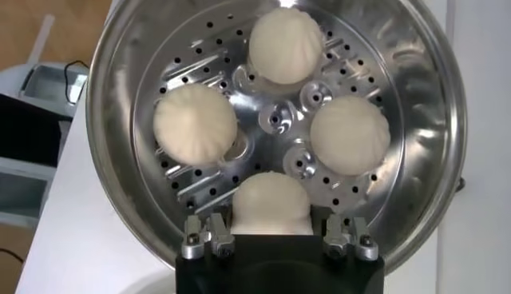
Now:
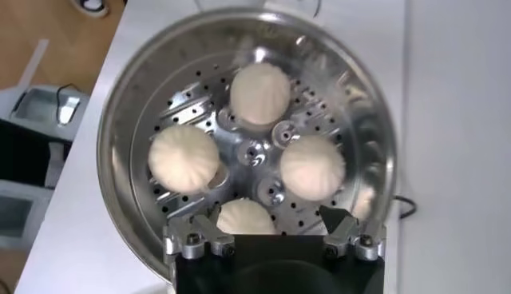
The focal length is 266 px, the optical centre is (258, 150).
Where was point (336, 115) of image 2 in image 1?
[376, 73]
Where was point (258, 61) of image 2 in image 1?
[282, 6]
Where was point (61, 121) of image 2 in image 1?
[71, 100]
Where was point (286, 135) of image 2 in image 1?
[316, 97]
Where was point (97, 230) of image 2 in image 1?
[105, 209]
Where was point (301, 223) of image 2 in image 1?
[336, 201]
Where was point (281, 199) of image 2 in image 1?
[312, 172]
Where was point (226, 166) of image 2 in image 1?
[245, 135]
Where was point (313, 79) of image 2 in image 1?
[348, 30]
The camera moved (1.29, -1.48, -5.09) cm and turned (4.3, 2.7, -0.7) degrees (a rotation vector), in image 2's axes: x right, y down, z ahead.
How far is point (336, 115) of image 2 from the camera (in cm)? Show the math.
Match in image 1: (376, 73)
Lens distortion: small
Corrected for the turn = (376, 73) rotated by (-4.3, -2.7, 0.7) degrees = (360, 97)
Parallax in x = 360 − 336 = 24 px
Pixels from centre = 360 − 258 = 102 px
Depth = (focal length × move right − pixels from centre × move ahead) / parallax = (266 × 1.29 − 102 × (-5.09)) / 24 = (343.14 − (-519.18)) / 24 = 862.32 / 24 = 35.9 cm
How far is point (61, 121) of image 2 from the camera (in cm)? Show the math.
Match in image 1: (71, 100)
Lens distortion: small
Corrected for the turn = (71, 100) rotated by (-4.3, -2.7, 0.7) degrees = (55, 117)
Parallax in x = 55 − 61 = -6 px, too small to triangulate
Depth ≈ 100.4 cm
